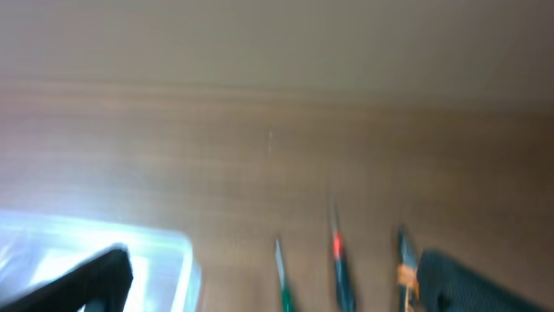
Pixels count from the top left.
Looking through the camera, the spot at <271, 78> is about 0.550 meters away.
The spot at <66, 124> sits 0.556 meters from the camera.
The segment joining the spot at <66, 124> and the spot at <271, 78> has a length of 0.403 meters.
